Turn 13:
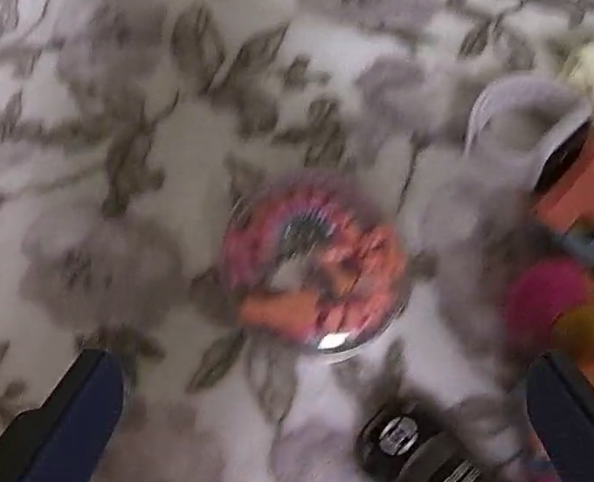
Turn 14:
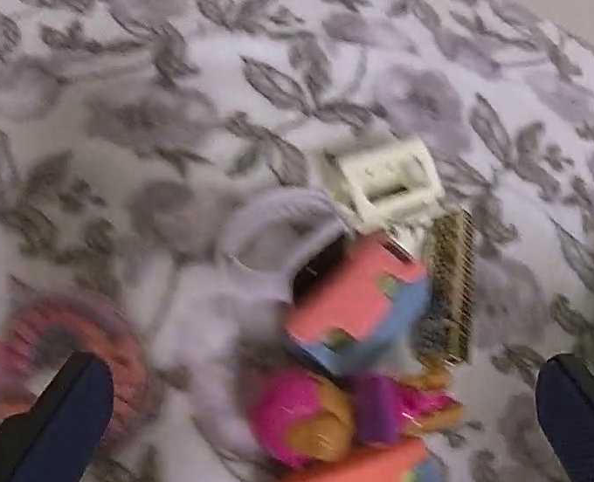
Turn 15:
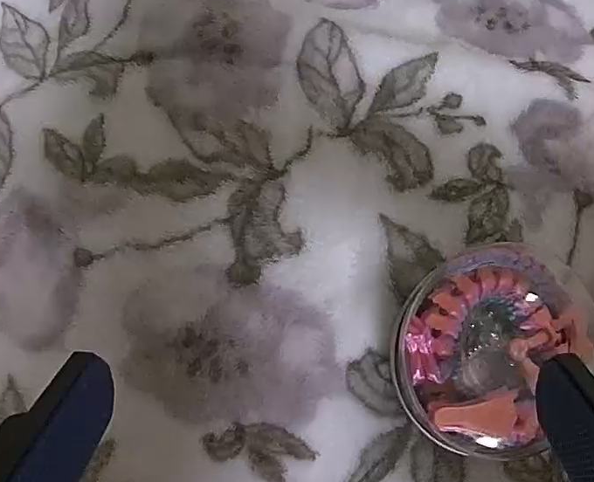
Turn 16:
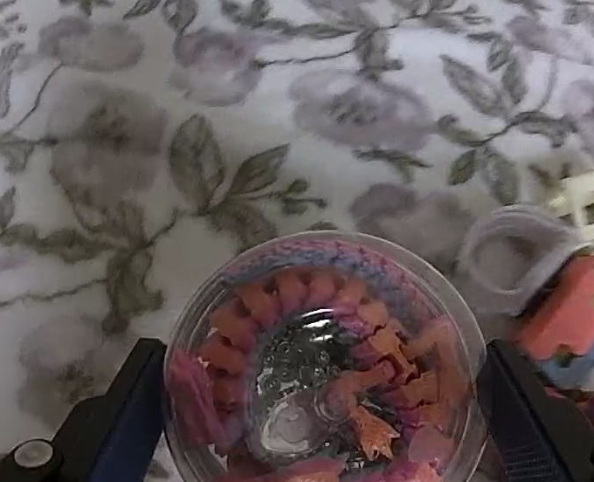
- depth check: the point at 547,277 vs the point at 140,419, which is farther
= point at 547,277
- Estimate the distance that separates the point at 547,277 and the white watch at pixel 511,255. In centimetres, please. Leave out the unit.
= 3.8
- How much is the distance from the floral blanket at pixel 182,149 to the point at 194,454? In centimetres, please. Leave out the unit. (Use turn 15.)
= 11.3
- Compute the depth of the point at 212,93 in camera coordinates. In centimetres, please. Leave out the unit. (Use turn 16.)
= 27.8
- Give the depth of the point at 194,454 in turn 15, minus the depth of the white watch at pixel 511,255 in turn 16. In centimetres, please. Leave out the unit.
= -8.5
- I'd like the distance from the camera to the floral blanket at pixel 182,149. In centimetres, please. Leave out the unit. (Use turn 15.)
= 20.3
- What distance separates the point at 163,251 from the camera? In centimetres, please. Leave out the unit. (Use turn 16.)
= 24.0
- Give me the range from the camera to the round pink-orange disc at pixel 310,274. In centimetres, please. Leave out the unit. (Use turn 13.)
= 18.9
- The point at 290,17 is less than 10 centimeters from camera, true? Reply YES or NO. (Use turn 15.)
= NO
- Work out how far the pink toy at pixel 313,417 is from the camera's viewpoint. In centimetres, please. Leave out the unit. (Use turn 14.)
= 19.1
